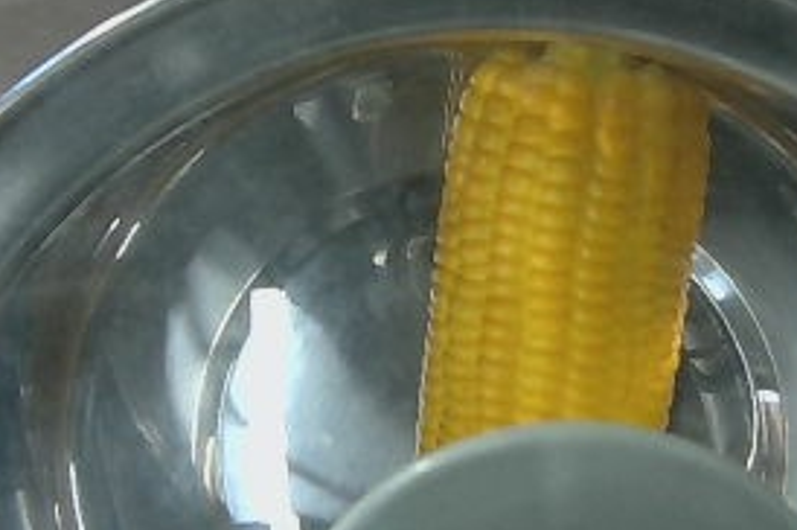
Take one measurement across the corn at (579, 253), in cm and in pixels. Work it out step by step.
Actual size ≈ 4.7 cm
Opposite edges: (437, 239), (688, 265)
Size in pixels = √((688 − 437)² + (265 − 239)²) = 252 px
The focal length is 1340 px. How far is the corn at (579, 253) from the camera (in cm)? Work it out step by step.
Distance from the camera = focal length × actual size / size in pixels = 1340 × 4.7 / 252 = 25.0 cm
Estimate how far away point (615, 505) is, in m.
0.157
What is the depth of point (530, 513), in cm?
15.6
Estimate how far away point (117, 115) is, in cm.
21.3
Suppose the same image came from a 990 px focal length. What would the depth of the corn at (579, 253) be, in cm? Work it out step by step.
Distance from the camera = focal length × actual size / size in pixels = 990 × 4.7 / 252 = 18.5 cm
